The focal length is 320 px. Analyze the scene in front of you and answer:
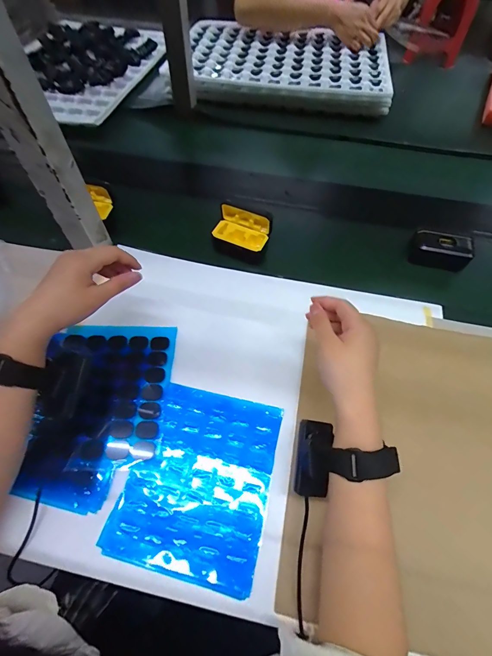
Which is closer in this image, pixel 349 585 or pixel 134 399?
pixel 349 585

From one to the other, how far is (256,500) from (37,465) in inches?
9.37

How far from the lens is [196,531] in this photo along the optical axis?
333mm

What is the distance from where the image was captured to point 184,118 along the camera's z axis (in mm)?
726

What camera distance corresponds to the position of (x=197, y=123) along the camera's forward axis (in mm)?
743

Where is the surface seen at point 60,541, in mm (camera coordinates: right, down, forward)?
(-187, 215, 326)

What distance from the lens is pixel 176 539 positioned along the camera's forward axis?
0.33 m

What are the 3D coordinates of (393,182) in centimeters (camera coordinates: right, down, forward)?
(36.7, -36.2, 80.6)

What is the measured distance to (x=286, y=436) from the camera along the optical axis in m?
0.38

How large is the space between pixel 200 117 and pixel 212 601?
0.86 metres

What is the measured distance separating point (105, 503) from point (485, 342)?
51.2cm

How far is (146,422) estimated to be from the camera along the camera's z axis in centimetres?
37.9

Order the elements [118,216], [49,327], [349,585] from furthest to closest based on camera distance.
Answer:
[118,216]
[49,327]
[349,585]

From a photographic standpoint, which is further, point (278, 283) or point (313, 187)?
point (313, 187)

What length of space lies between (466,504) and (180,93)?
0.86 metres

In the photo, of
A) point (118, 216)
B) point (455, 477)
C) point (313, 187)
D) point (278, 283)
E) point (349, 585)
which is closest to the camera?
point (349, 585)

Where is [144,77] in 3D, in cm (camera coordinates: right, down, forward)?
(-25.6, -63.4, 82.0)

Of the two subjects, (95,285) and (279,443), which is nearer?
(95,285)

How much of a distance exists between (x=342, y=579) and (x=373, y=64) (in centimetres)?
99.7

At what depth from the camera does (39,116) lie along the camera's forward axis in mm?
315

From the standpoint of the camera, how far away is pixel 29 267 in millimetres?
530

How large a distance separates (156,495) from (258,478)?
11.1 centimetres

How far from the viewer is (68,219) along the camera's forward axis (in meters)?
0.42
